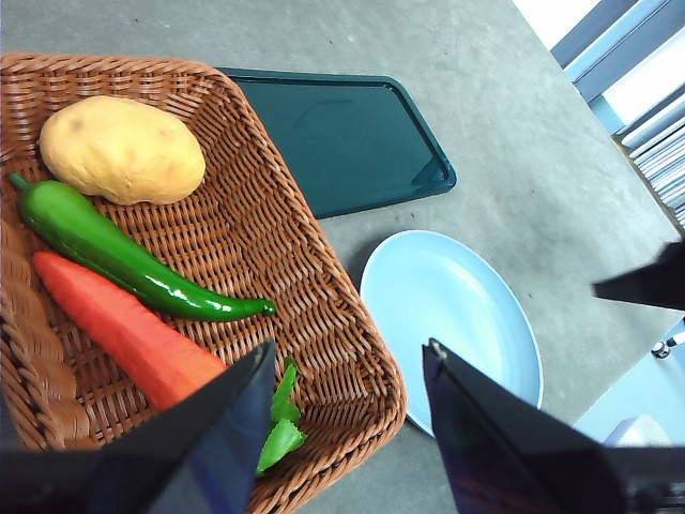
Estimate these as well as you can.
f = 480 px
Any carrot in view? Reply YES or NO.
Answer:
YES
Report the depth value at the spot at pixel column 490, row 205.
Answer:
Approx. 58.9 cm
